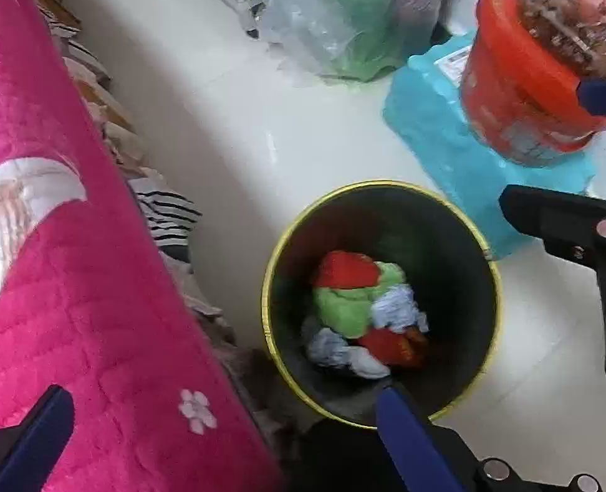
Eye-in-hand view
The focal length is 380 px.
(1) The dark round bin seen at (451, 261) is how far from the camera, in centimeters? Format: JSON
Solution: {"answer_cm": 44.4}
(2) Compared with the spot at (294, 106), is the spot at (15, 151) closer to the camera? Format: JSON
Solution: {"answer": true}
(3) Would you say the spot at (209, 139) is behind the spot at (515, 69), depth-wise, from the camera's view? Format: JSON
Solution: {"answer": true}
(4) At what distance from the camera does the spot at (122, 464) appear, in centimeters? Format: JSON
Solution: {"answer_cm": 12.4}
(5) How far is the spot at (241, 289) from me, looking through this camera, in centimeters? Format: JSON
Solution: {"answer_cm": 60.1}
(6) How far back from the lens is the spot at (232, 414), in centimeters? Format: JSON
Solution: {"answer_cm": 25.9}
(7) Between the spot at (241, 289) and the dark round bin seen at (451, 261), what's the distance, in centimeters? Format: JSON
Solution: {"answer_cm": 32.5}
